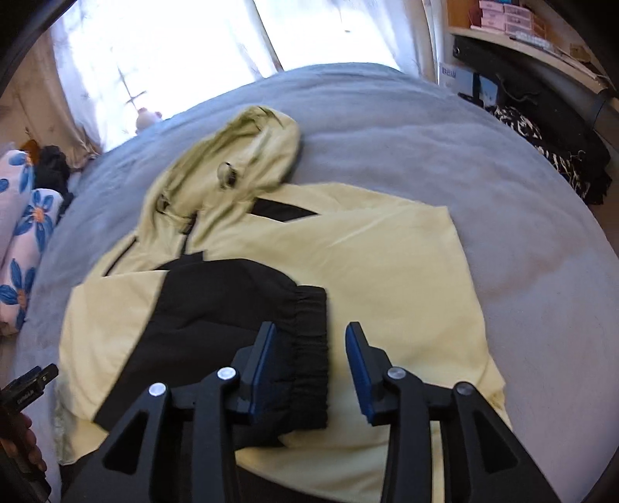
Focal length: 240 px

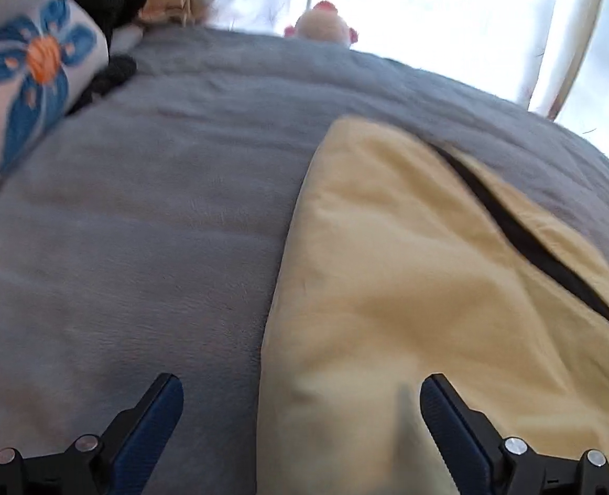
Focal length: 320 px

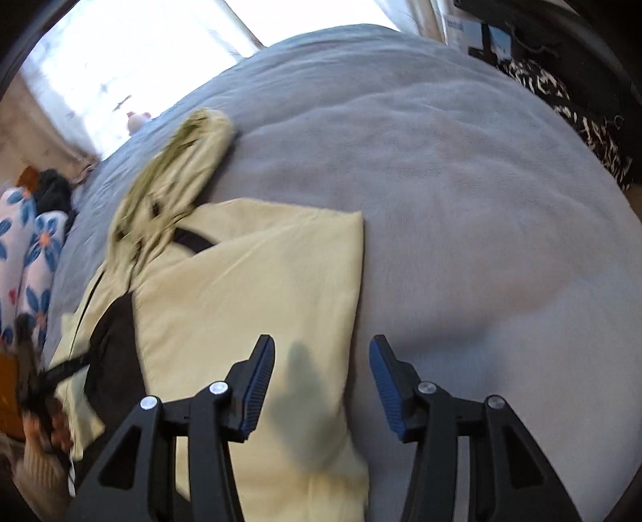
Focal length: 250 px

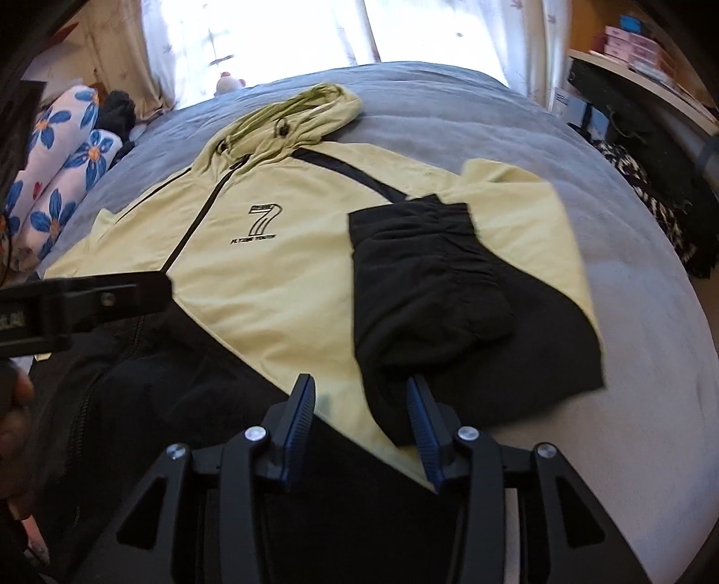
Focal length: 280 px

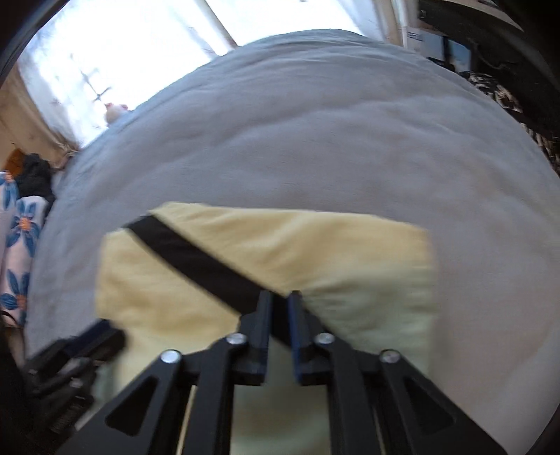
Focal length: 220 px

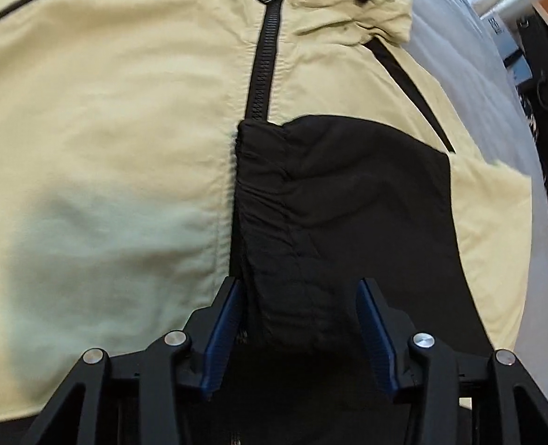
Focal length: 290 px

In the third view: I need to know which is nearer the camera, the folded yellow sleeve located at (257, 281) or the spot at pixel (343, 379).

the spot at pixel (343, 379)

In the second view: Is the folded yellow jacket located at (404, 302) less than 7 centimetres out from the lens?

Nope

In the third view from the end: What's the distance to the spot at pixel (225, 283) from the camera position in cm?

The spot at pixel (225, 283) sits about 21.1 centimetres away.

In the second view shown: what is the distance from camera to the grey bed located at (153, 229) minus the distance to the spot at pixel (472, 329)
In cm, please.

The grey bed located at (153, 229) is farther by 7.2 centimetres.

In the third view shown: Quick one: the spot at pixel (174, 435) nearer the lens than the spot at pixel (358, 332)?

Yep

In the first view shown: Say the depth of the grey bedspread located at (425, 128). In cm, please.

It's about 34.2 centimetres away.

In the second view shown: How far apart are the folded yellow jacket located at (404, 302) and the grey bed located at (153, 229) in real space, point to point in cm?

Looks like 17.8 centimetres.

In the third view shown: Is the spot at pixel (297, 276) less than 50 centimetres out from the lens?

Yep

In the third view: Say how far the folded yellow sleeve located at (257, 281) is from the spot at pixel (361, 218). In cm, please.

Somewhere around 10.1 centimetres.

